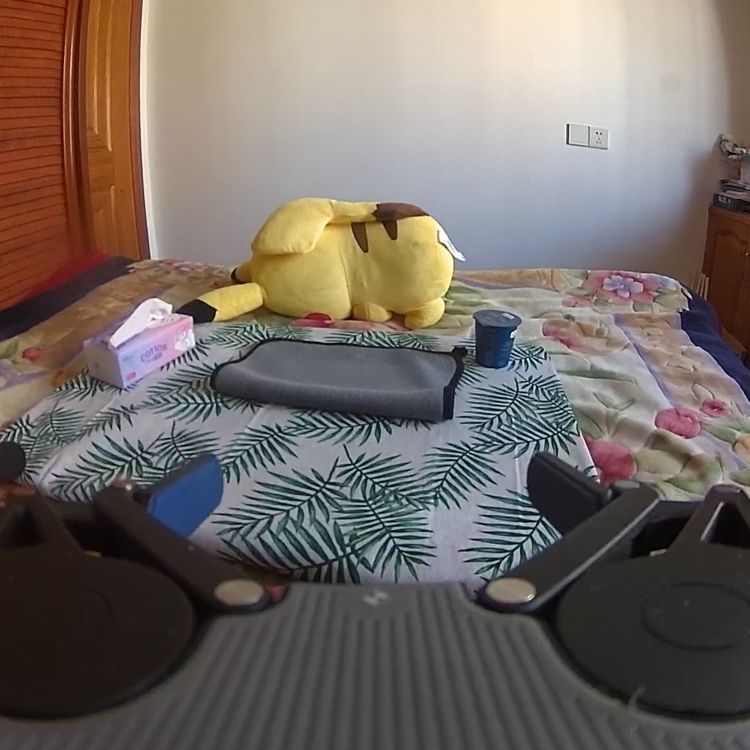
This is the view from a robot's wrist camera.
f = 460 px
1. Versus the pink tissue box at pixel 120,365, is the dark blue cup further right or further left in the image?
right
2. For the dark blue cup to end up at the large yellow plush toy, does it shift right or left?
left
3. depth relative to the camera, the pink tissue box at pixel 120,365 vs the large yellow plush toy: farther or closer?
closer
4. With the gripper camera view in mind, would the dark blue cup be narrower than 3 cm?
No.
